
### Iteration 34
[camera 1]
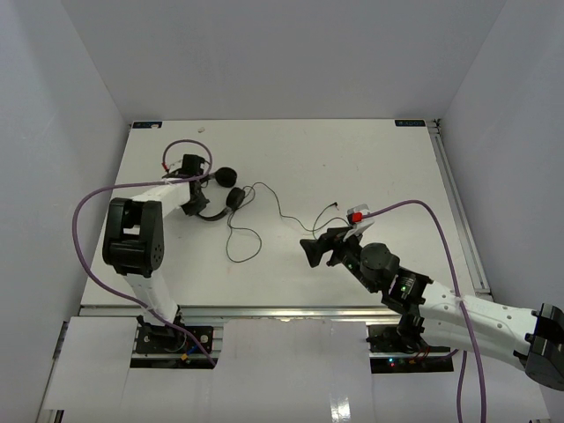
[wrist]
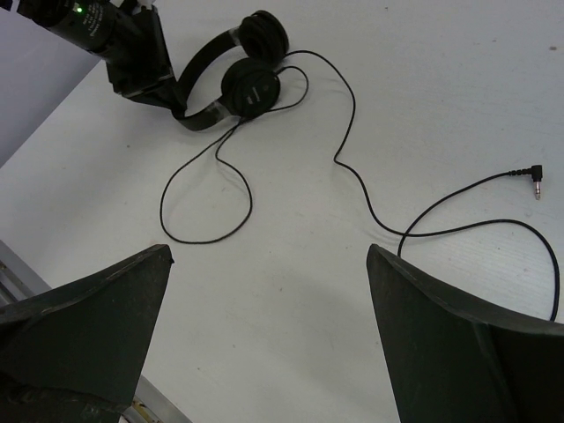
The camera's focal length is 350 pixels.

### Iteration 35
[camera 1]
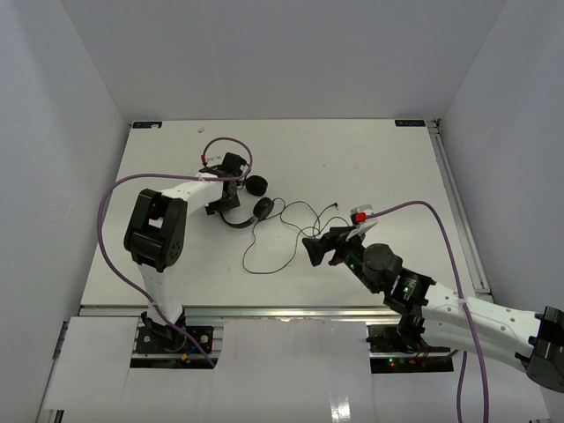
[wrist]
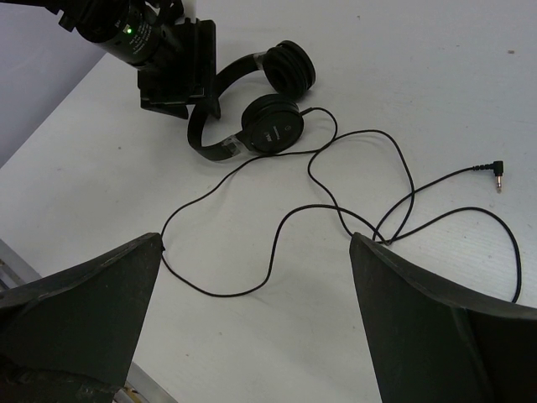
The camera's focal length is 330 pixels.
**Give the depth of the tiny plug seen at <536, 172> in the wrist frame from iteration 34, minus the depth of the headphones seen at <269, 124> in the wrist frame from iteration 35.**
-7.2 cm

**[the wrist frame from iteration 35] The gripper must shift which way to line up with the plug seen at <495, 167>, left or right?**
Right

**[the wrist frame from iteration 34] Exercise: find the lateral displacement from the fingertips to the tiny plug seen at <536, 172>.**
21.7 cm right

